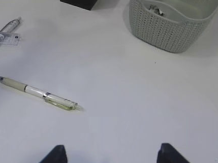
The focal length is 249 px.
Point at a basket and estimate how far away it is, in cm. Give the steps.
Pixel: (173, 17)
Edge pixels: (129, 19), (211, 19)
Span in pixels = 211 - 129 = 82 px
True span ≈ 14.7 cm
Depth = focal length · true span / span in pixels = 249 · 14.7 / 82 = 44.6 cm
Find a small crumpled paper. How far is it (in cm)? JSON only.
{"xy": [156, 8], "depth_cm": 42.1}
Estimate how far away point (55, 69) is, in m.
0.431
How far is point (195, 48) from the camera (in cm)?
50.6
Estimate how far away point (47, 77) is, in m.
0.419
